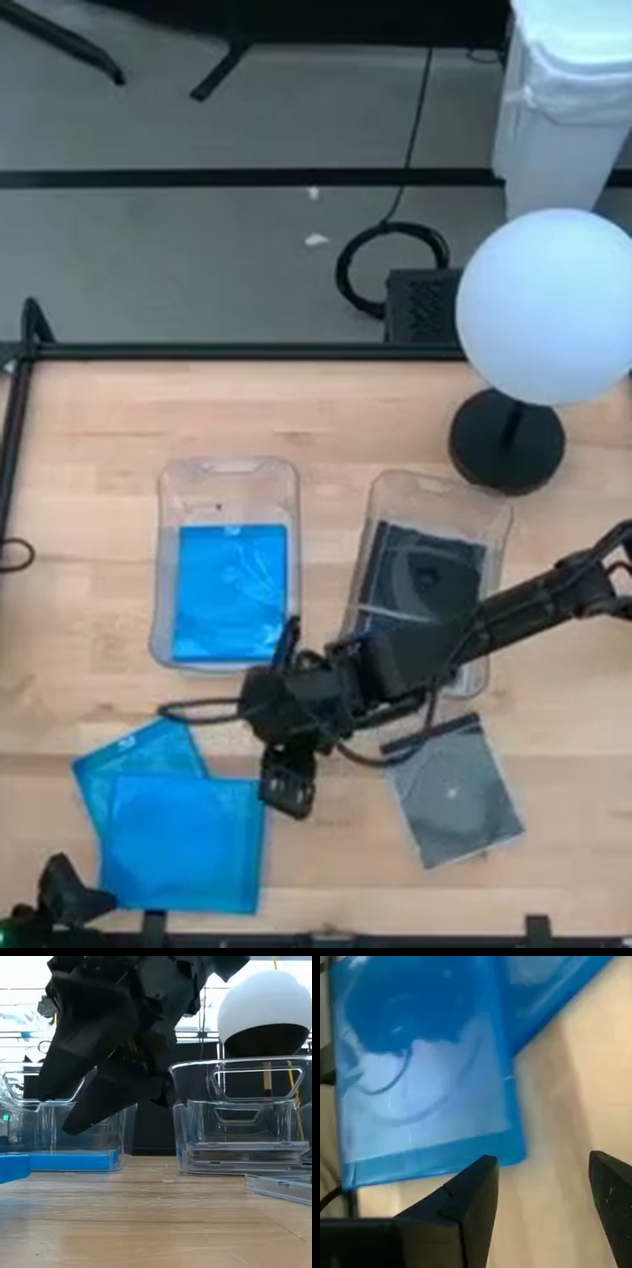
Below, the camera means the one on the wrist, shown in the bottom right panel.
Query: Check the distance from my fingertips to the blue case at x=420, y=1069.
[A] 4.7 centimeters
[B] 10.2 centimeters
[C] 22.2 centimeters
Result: [B] 10.2 centimeters
